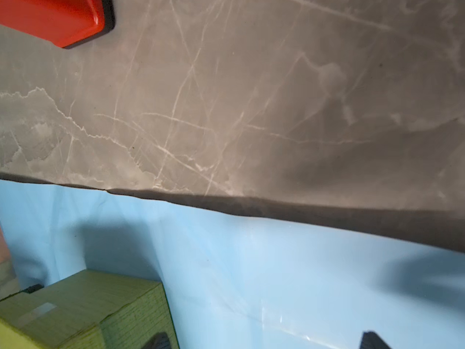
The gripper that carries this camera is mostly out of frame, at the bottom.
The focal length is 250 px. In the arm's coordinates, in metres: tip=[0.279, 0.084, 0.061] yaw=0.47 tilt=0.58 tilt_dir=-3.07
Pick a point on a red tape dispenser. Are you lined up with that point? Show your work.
Red tape dispenser: pixel (28, 10)
Spot straight below the gripper: (306, 281)
Gap right in the picture ≈ -0.148 m
Gap up in the picture ≈ 0.136 m
Picture right, in the arm's axes = (cos(yaw), sin(yaw)) = (cos(0.47), sin(0.47)) = (0.892, 0.453)
Picture up, in the arm's axes = (-sin(yaw), cos(yaw)) = (-0.453, 0.892)
Move = gap right × picture right + gap up × picture up = -0.148 × (0.892, 0.453) + 0.136 × (-0.453, 0.892) = (-0.194, 0.054) m
Target = tip + move = (0.279, 0.084) + (-0.194, 0.054) = (0.085, 0.138) m
Length of the move = √((-0.194)² + 0.054²) = 0.201 m
Lined up (within 0.02 m)? 0.201 ≥ 0.02, so no
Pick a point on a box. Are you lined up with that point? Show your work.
Box: pixel (77, 326)
Spot straight below the gripper: (306, 281)
Gap right in the picture ≈ -0.130 m
Gap up in the picture ≈ -0.038 m
Picture right, in the arm's axes = (cos(yaw), sin(yaw)) = (cos(0.47), sin(0.47)) = (0.892, 0.453)
Picture up, in the arm's axes = (-sin(yaw), cos(yaw)) = (-0.453, 0.892)
Move = gap right × picture right + gap up × picture up = -0.130 × (0.892, 0.453) + (-0.038) × (-0.453, 0.892) = (-0.099, -0.093) m
Target = tip + move = (0.279, 0.084) + (-0.099, -0.093) = (0.180, -0.009) m
Length of the move = √((-0.099)² + (-0.093)²) = 0.136 m
Lined up (within 0.02 m)? 0.136 ≥ 0.02, so no
